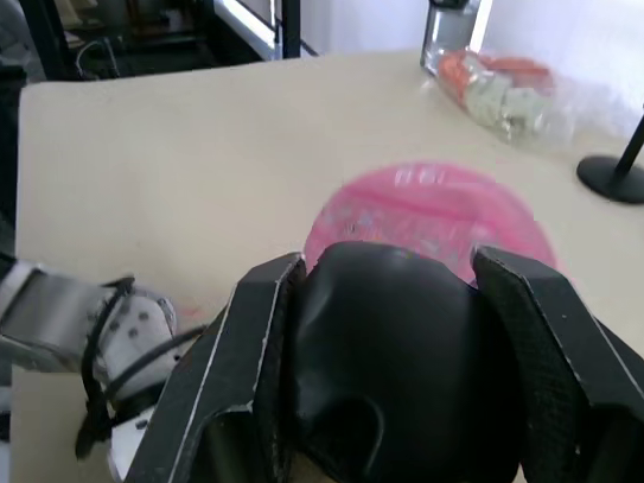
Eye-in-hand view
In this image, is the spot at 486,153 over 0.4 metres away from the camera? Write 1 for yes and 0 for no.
1
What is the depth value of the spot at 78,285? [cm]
30.8 centimetres
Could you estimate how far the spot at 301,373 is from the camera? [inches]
2.7 inches
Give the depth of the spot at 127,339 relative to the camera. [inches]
11.4 inches
